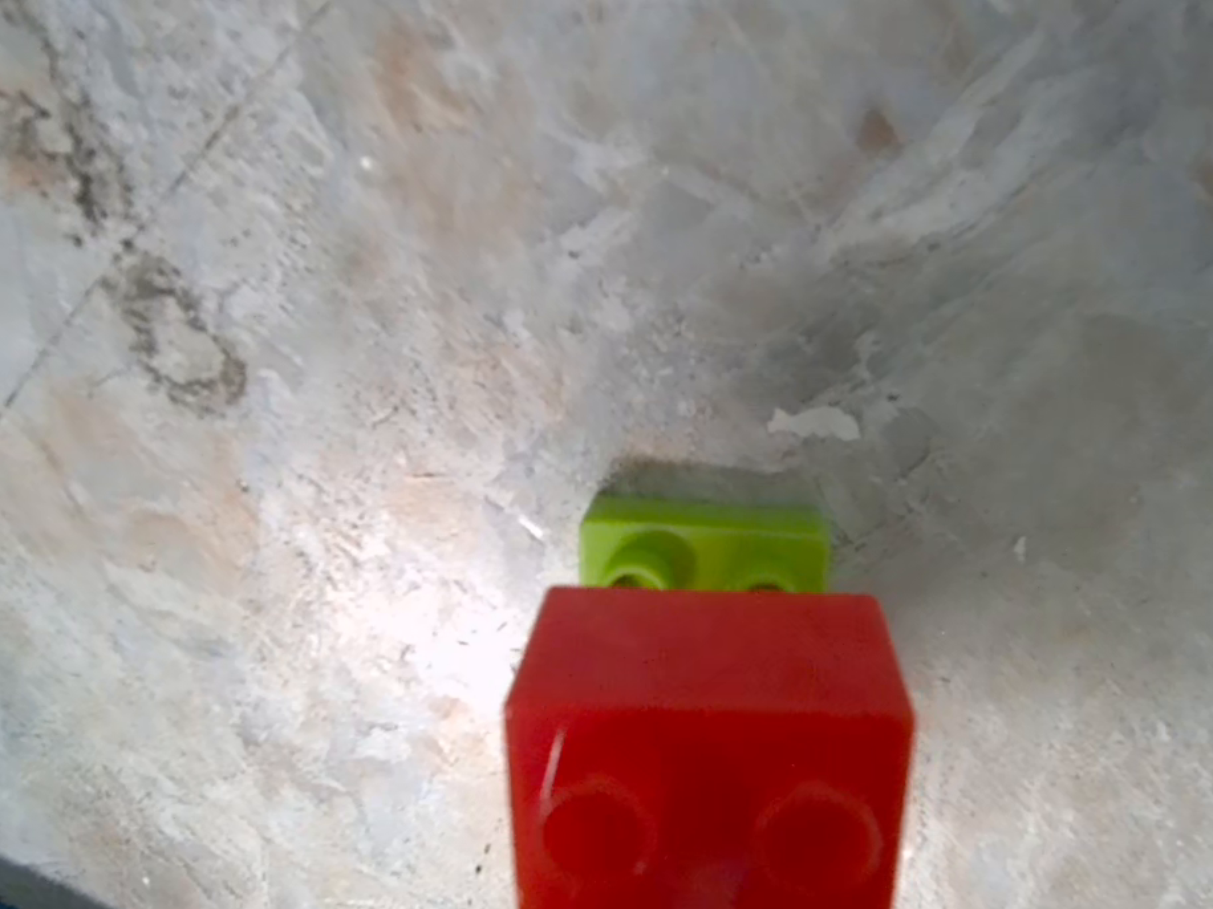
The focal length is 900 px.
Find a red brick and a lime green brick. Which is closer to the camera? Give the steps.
Red brick: pixel (710, 899), depth ≈ 7.3 cm
Lime green brick: pixel (700, 551), depth ≈ 11.4 cm
Depths: 7.3 < 11.4
Closer to the camera: red brick
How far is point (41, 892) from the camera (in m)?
0.149
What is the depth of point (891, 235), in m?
0.107
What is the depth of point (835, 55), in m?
0.101
